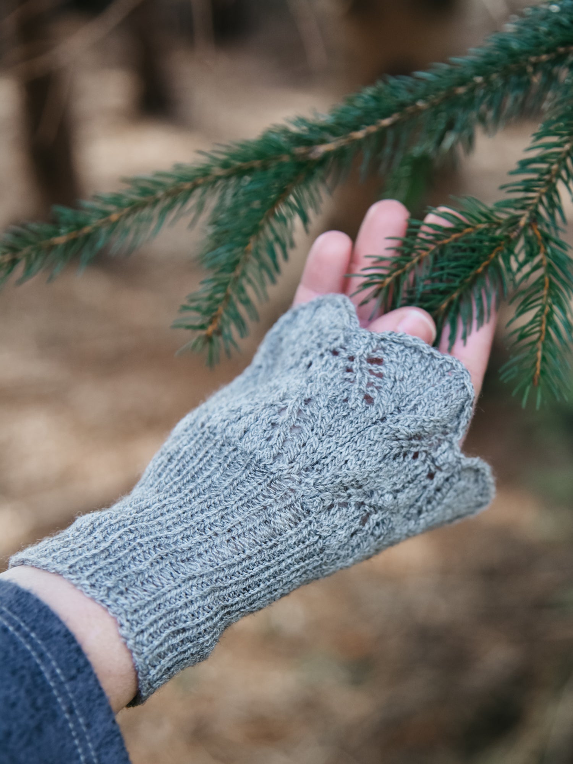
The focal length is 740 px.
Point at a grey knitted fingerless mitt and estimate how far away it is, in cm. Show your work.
Pixel: (278, 486)
Edges: (98, 601), (457, 364)
Size in pixels = √((457 - 98)² + (601 - 364)²) = 430 px
Real size ≈ 17.0 cm
Distance = focal length × real size / size in pixels = 740 × 17.0 / 430 = 29.3 cm
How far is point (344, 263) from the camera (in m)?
0.328
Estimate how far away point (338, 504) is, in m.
0.295
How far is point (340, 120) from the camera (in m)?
0.290
